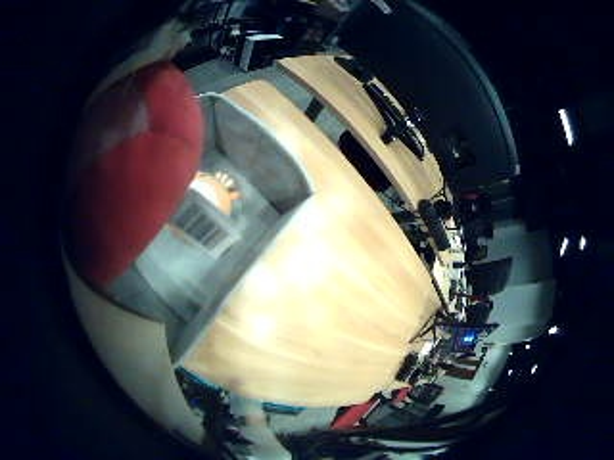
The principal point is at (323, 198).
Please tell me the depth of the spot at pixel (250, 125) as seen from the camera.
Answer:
I'd estimate 16.4 cm.
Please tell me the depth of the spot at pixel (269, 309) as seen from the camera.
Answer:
I'd estimate 26.5 cm.
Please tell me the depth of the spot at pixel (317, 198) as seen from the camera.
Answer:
I'd estimate 37.0 cm.
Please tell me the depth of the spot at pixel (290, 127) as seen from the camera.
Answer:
I'd estimate 36.9 cm.
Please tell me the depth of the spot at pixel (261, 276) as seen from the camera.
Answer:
I'd estimate 27.4 cm.
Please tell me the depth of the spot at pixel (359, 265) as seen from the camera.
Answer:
I'd estimate 39.8 cm.
